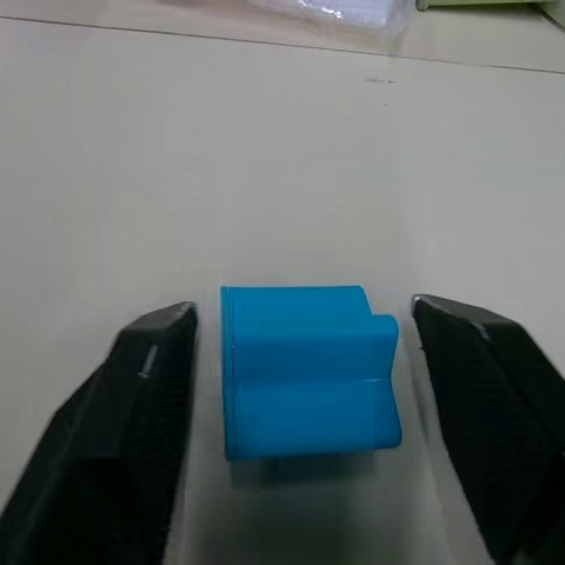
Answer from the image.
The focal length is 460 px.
Planning a pinch grasp: is the blue block narrower than the 2 in finger gap?
[1] Yes [2] No
[1]

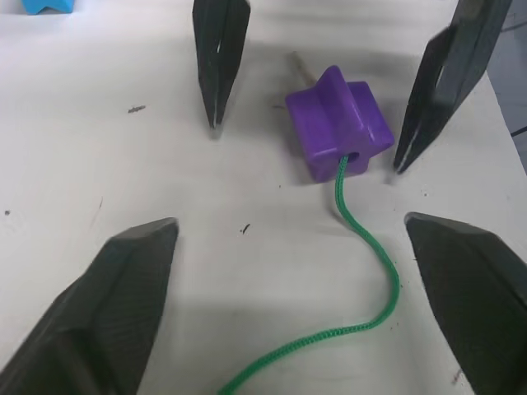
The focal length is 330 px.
Planning a pinch grasp: is the purple block narrower than the 0.58 in finger gap?
[1] No [2] Yes
[1]

